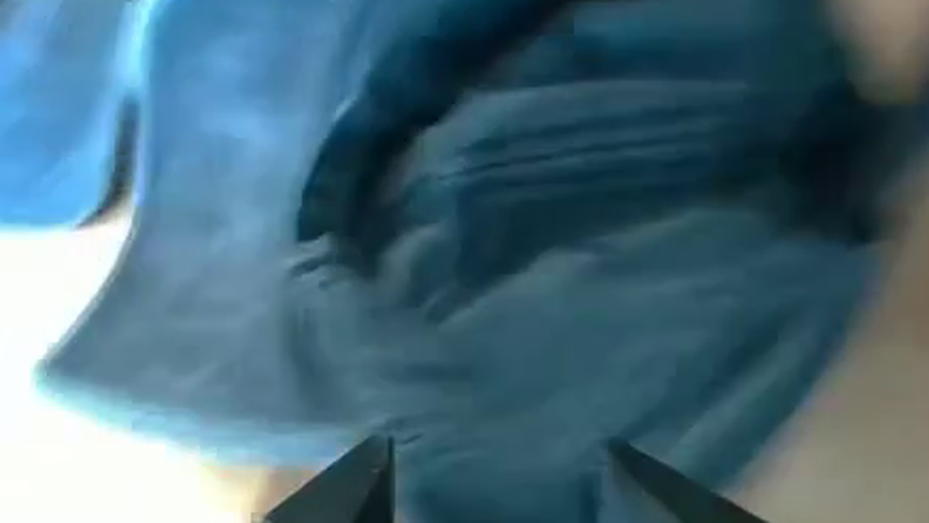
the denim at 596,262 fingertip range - 3.4 inches
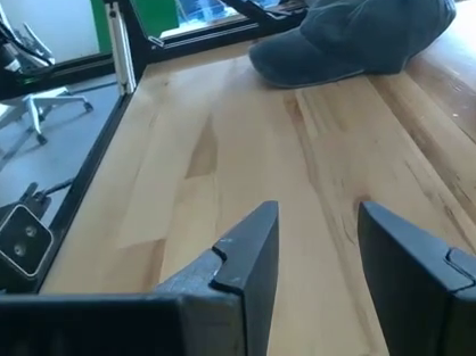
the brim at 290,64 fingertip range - 14.4 inches
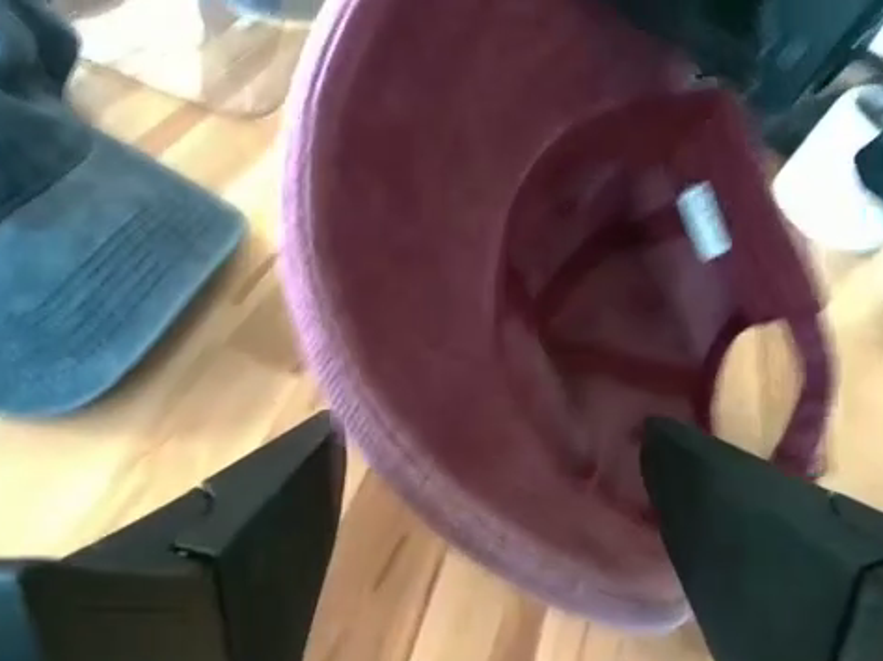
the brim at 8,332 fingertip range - 8.8 inches
